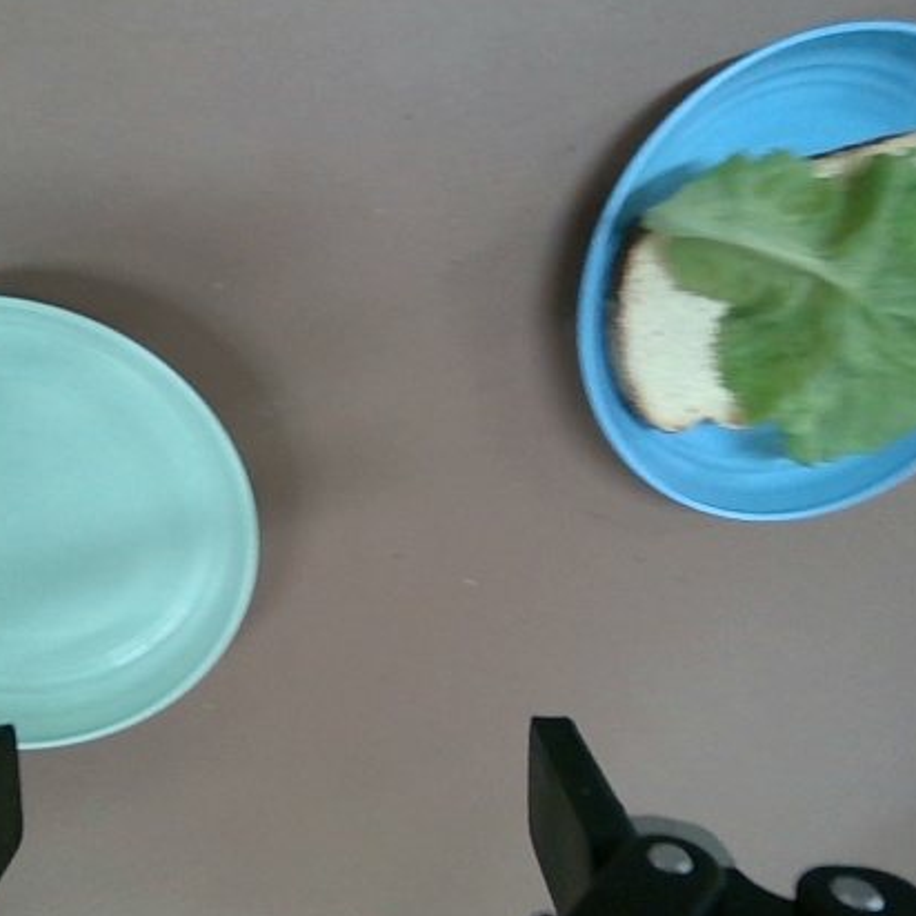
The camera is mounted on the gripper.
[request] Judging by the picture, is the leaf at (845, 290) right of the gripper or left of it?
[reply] right
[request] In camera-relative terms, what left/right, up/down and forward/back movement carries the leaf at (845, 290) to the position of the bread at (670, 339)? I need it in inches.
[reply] 2.2 to the left, 0.6 down, 1.0 forward
